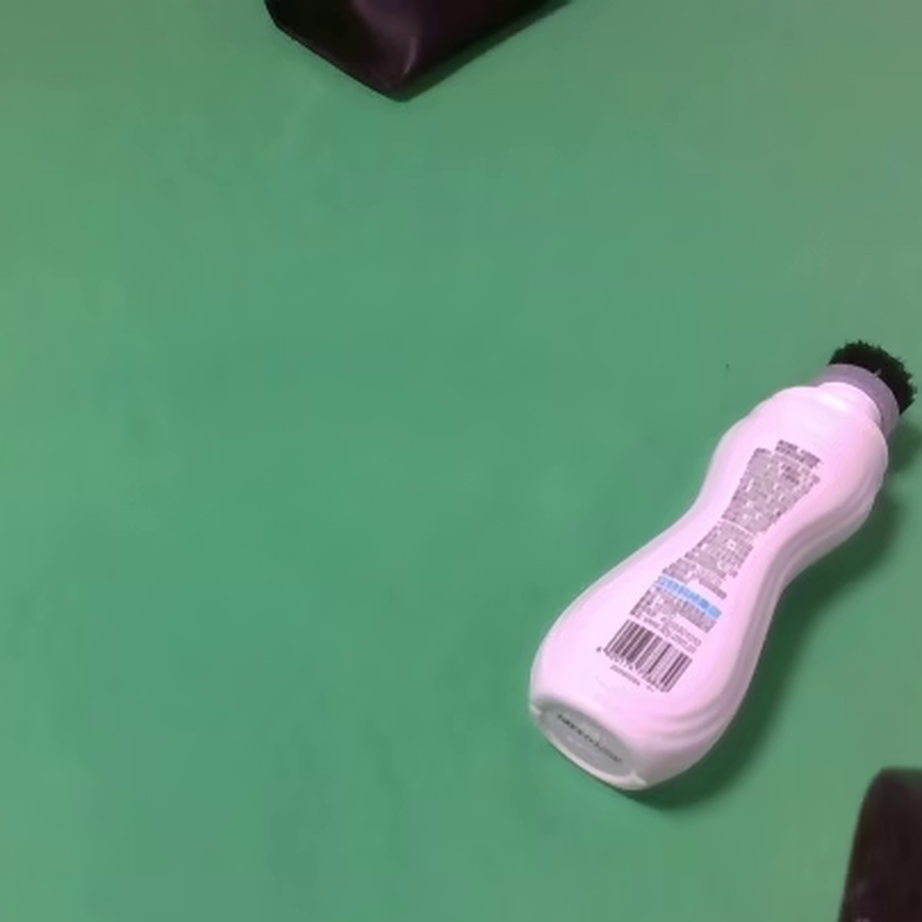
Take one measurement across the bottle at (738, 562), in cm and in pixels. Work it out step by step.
Real size ≈ 14.4 cm
Opposite edges: (570, 756), (906, 372)
Size in pixels = √((906 − 570)² + (756 − 372)²) = 510 px
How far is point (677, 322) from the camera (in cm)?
43.0
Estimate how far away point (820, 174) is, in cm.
45.7
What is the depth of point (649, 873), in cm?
34.7
